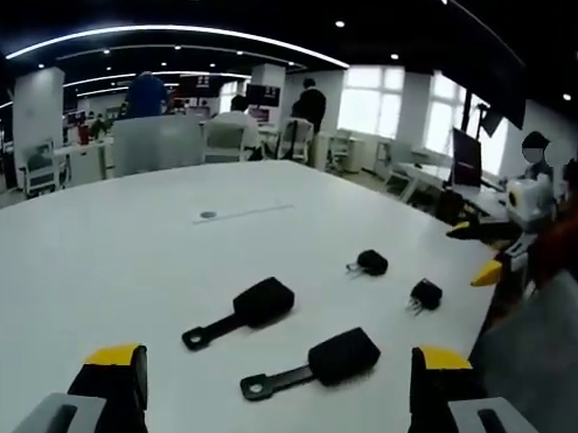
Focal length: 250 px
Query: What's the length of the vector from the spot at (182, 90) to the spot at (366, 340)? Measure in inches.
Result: 156.8 in
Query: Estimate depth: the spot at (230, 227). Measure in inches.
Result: 21.8 in
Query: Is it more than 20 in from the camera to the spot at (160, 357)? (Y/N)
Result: N
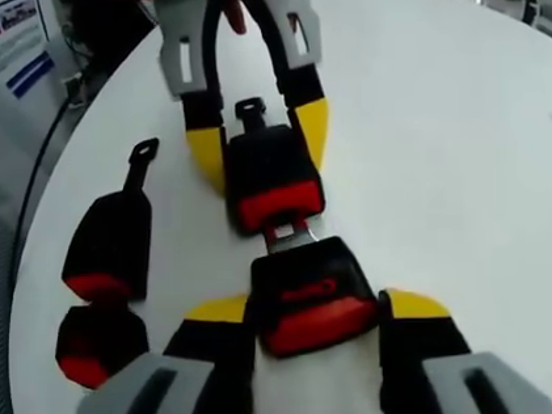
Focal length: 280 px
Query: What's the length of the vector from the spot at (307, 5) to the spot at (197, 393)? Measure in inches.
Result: 7.2 in
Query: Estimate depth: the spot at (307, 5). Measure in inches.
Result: 5.1 in
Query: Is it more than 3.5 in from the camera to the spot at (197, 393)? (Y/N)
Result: N
